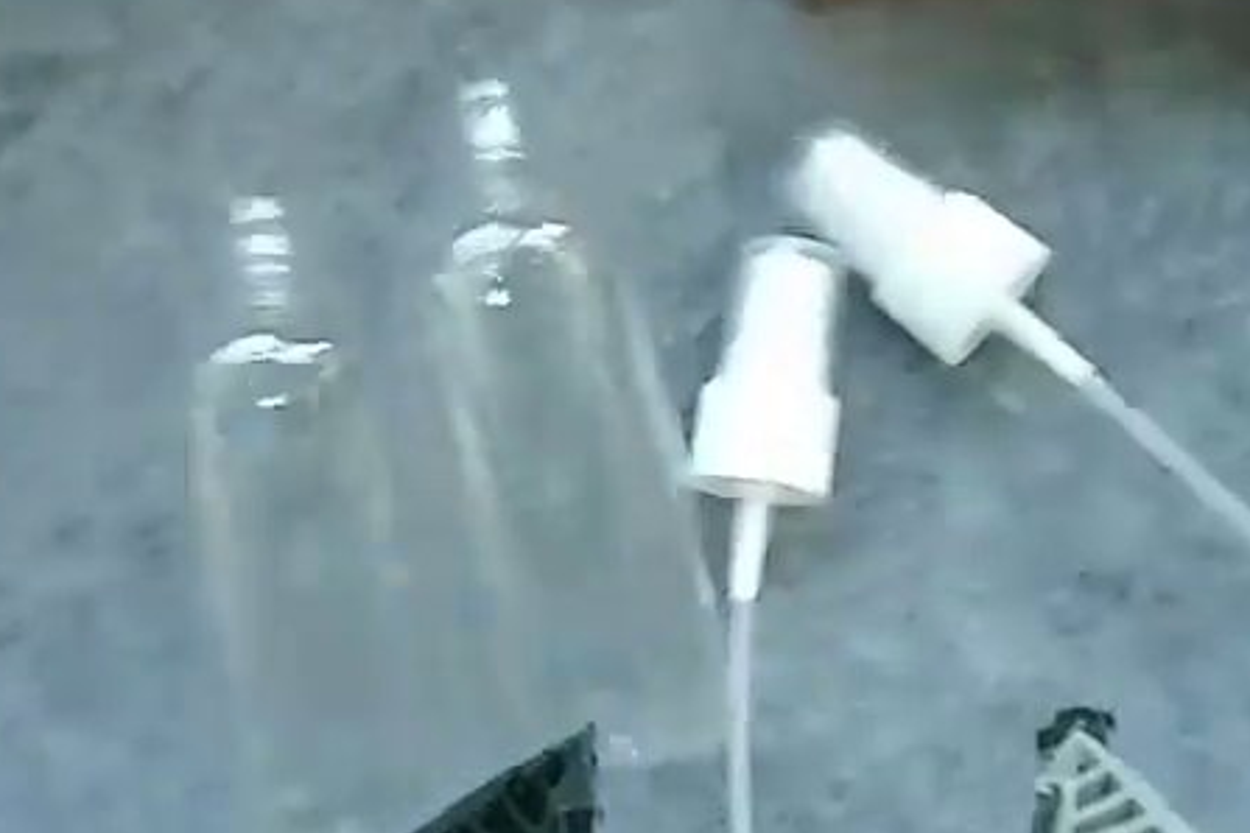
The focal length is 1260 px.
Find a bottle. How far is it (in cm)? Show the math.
Position in the image: (560, 417)
Opposite edges: (487, 81), (639, 763)
Apparent span = √((639 - 487)² + (763 - 81)²) = 699 px
Real span ≈ 12.6 cm
Distance = focal length × real span / apparent span = 1260 × 12.6 / 699 = 22.7 cm
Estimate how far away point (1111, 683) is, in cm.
20.4
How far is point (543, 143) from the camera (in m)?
0.226
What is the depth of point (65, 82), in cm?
24.4
